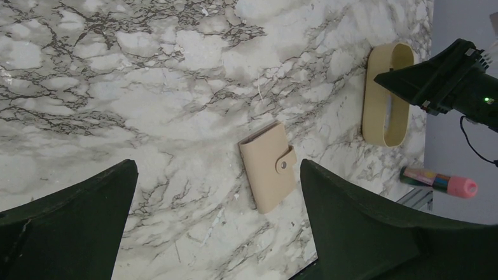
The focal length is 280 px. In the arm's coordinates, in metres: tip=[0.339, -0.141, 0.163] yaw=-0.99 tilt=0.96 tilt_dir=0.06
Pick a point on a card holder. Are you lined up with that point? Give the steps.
Card holder: pixel (268, 154)
Where the gripper would land if lowered straight down: (133, 139)
Offset right in the image ≈ 0.167 m
Offset up in the image ≈ -0.028 m
Image right, in the arm's axes = (cos(yaw), sin(yaw)) = (cos(-0.99), sin(-0.99)) = (0.549, -0.836)
Image up, in the arm's axes = (-sin(yaw), cos(yaw)) = (0.836, 0.549)
Move = offset right × image right + offset up × image up = 0.167 × (0.549, -0.836) + (-0.028) × (0.836, 0.549) = (0.068, -0.155) m
New position = tip + move = (0.339, -0.141) + (0.068, -0.155) = (0.407, -0.296) m
Length of the move = √(0.068² + (-0.155)²) = 0.169 m
Lined up (within 0.02 m)? 0.169 ≥ 0.02, so no
